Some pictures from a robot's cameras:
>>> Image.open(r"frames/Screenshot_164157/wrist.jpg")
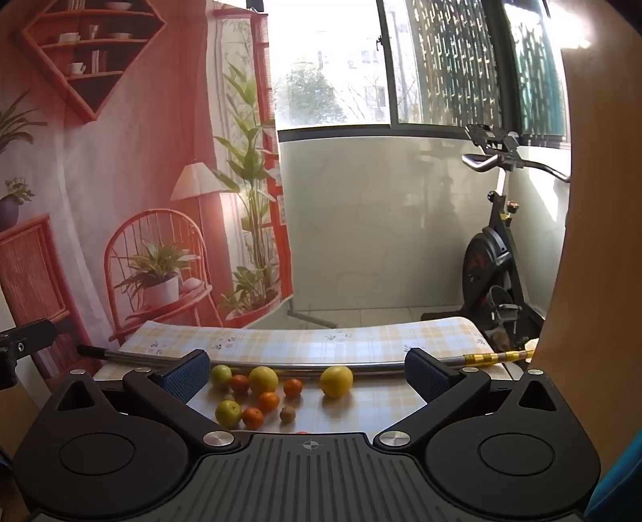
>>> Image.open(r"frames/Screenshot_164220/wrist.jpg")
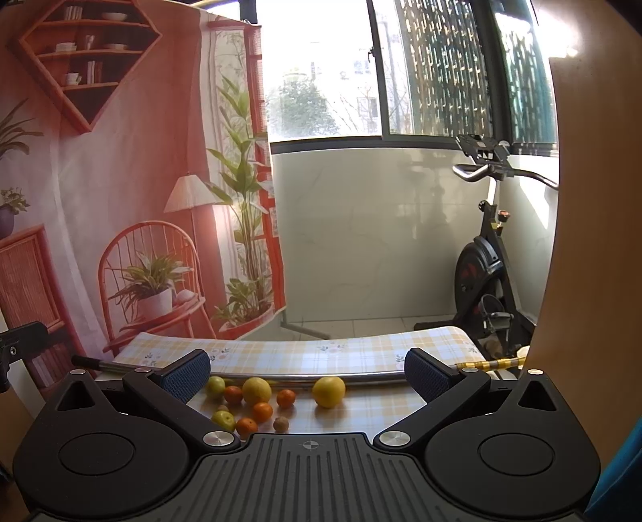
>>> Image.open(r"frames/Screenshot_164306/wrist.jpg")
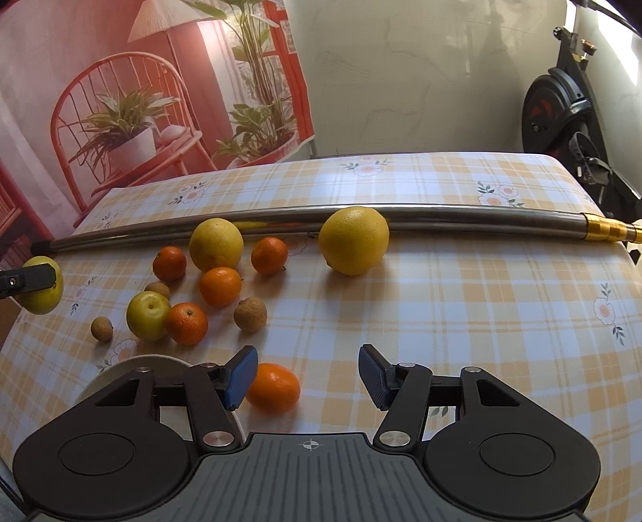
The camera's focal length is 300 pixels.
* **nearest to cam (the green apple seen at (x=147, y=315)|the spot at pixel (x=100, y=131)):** the green apple seen at (x=147, y=315)
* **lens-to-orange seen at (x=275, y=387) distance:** 184 mm
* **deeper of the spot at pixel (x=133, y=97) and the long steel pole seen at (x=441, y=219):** the spot at pixel (x=133, y=97)
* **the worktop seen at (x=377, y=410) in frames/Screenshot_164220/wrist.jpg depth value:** 500 mm
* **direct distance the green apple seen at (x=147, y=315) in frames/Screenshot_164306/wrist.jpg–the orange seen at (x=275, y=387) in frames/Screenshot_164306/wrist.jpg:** 137 mm
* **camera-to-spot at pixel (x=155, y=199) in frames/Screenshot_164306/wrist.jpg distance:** 466 mm
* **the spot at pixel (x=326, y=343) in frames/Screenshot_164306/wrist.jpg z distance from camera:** 229 mm
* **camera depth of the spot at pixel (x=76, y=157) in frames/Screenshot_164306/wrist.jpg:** 541 mm
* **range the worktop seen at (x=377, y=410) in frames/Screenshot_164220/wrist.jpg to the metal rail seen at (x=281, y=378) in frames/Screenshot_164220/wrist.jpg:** 197 mm
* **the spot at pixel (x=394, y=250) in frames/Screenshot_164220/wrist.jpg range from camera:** 1605 mm
